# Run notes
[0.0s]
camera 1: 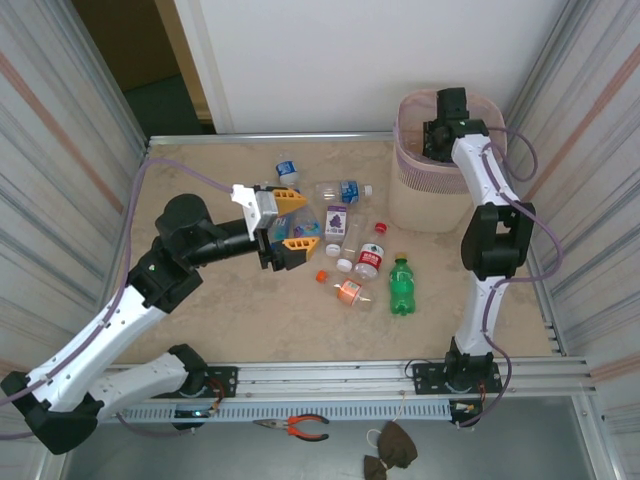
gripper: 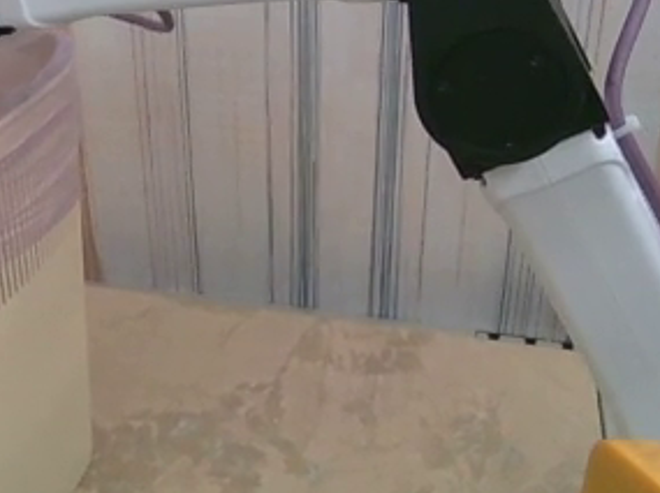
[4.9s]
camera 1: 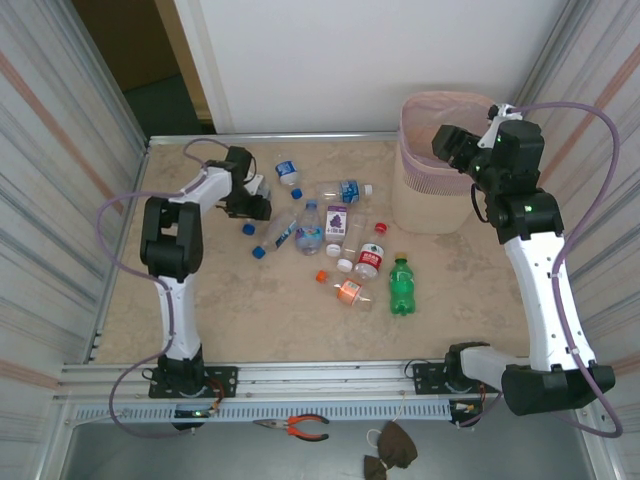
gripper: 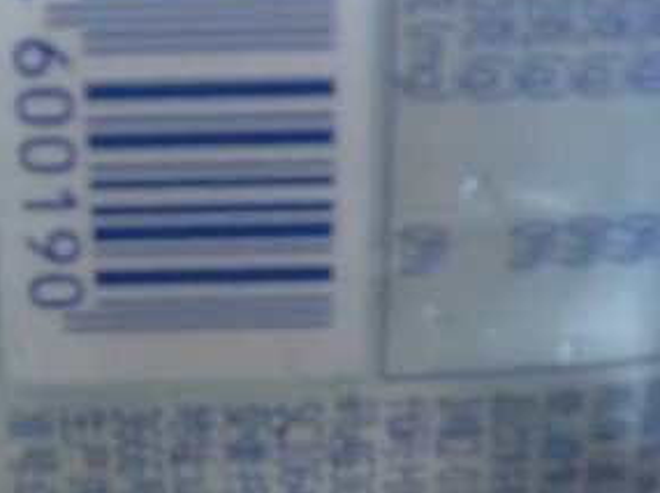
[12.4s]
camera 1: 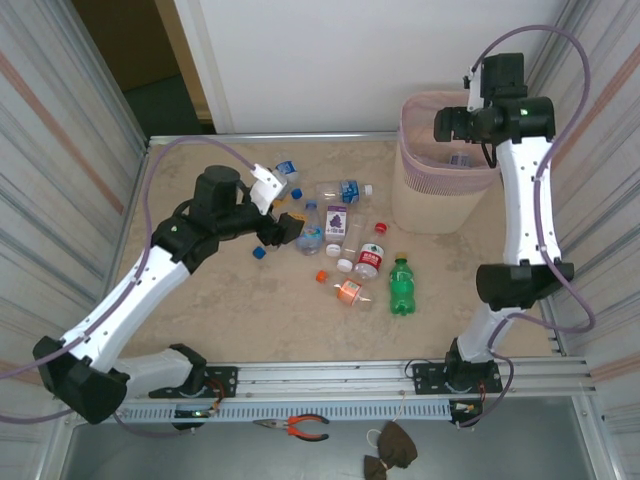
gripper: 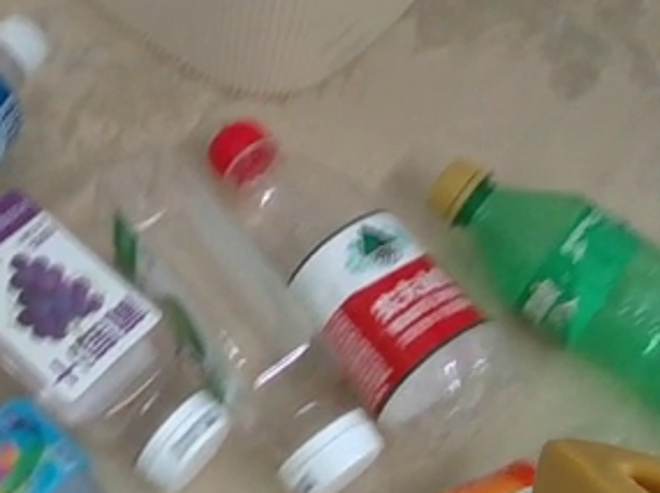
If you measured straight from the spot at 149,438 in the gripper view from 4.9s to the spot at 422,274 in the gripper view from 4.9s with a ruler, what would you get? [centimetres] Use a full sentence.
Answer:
A string stretched from the spot at 149,438 in the gripper view from 4.9s to the spot at 422,274 in the gripper view from 4.9s would measure 1.6 centimeters.
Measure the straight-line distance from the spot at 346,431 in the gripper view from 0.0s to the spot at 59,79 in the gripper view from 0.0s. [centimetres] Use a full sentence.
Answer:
A straight line from the spot at 346,431 in the gripper view from 0.0s to the spot at 59,79 in the gripper view from 0.0s would be 34.9 centimeters long.
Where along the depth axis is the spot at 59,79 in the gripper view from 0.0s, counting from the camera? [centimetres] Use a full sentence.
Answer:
The spot at 59,79 in the gripper view from 0.0s is at a depth of 45.6 centimeters.
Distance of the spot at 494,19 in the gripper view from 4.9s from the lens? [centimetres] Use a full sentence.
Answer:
The distance from the camera to the spot at 494,19 in the gripper view from 4.9s comes out to 4.4 centimeters.
